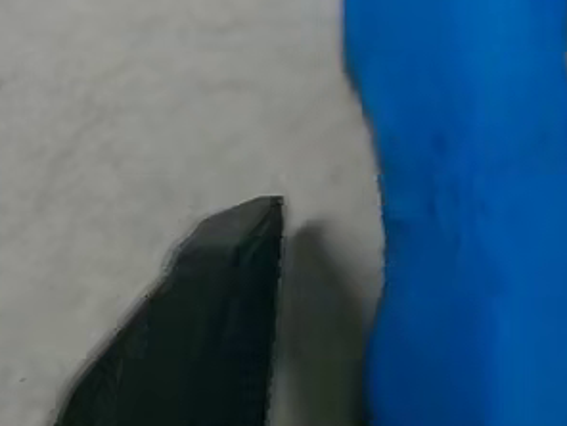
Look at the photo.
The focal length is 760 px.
the eraser located at (x=487, y=192) distance from viewpoint:
0.09 m
the surface at (x=58, y=236) to the eraser located at (x=487, y=192) straight line:
0.06 m
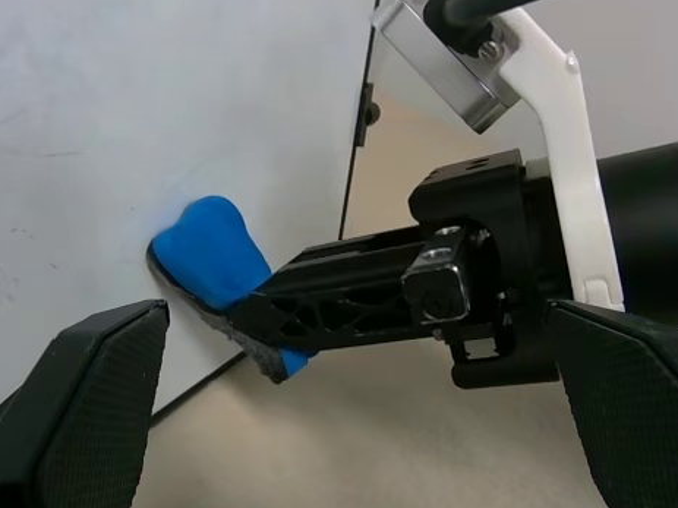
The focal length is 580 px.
the surface at (x=167, y=9) distance from viewpoint:
0.16 m
the eraser located at (x=214, y=251) to the surface at (x=167, y=9) straight line:
0.07 m
